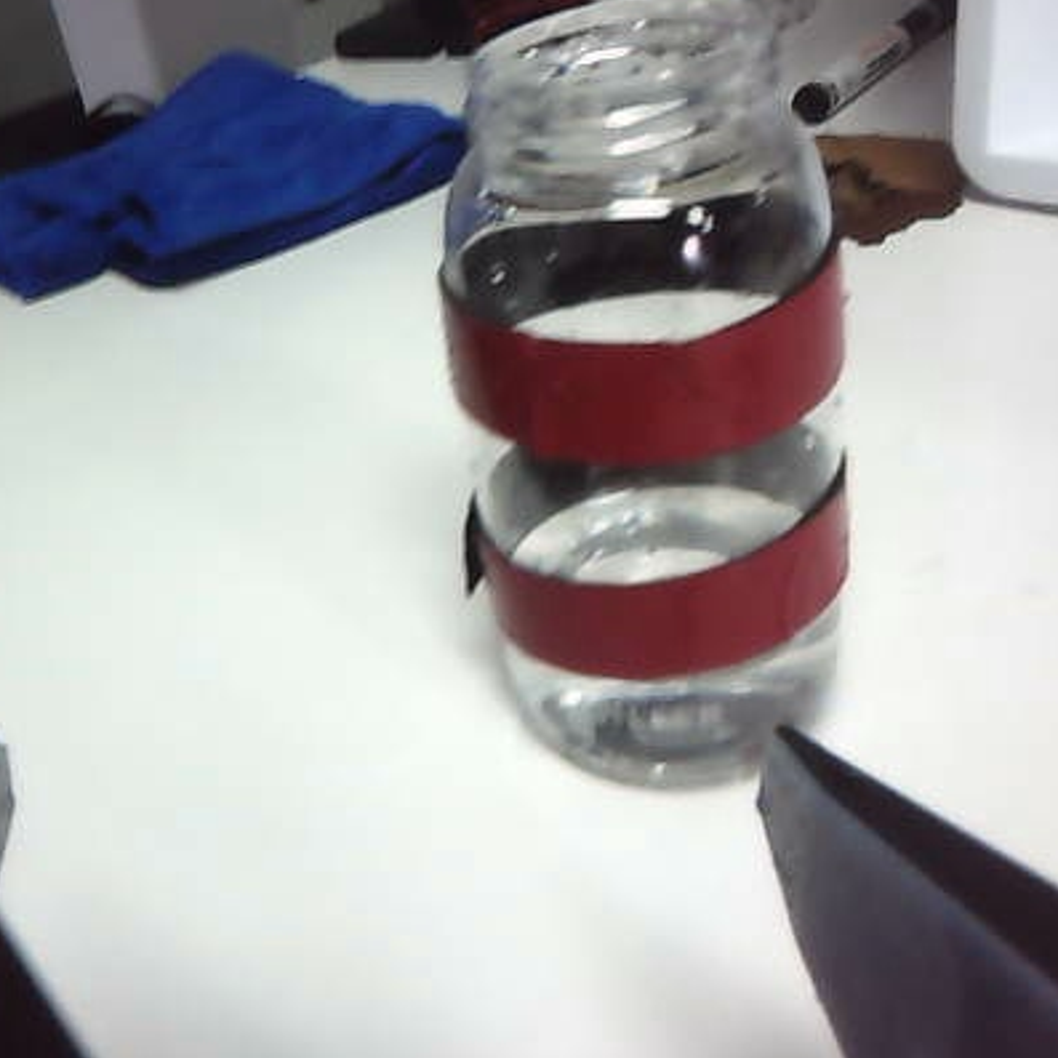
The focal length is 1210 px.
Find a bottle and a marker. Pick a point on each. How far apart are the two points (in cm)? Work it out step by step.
Bottle: at (640, 270), depth ≈ 17.6 cm
Marker: at (888, 46), depth ≈ 53.1 cm
Difference across the image ≈ 24.0 cm
Depth difference = 53.1 - 17.6 = 35.5 cm
Straight-line distance = √(difference across the image² + depth difference²) = √(24.0² + 35.5²) = 42.9 cm
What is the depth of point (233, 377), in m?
0.41
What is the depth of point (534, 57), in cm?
18.1
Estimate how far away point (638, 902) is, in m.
0.21
